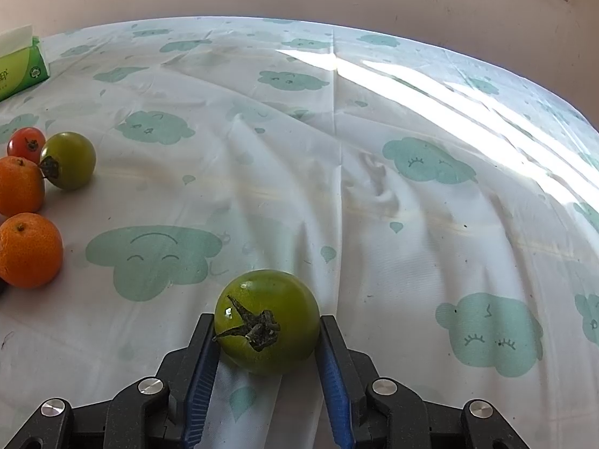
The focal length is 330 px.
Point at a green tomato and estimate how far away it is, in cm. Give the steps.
Location: (265, 316)
Opposite edges: (214, 322), (319, 322)
Size in the image = 319 - 214 = 105 px
Actual size ≈ 3.5 cm
Distance = focal length · actual size / size in the image = 330 · 3.5 / 105 = 11.0 cm
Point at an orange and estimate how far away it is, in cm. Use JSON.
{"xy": [26, 243], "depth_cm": 12.1}
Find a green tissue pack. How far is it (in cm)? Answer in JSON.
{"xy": [2, 76], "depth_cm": 27.5}
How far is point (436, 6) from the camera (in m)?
0.513
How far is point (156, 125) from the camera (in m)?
0.228
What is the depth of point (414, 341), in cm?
12.5
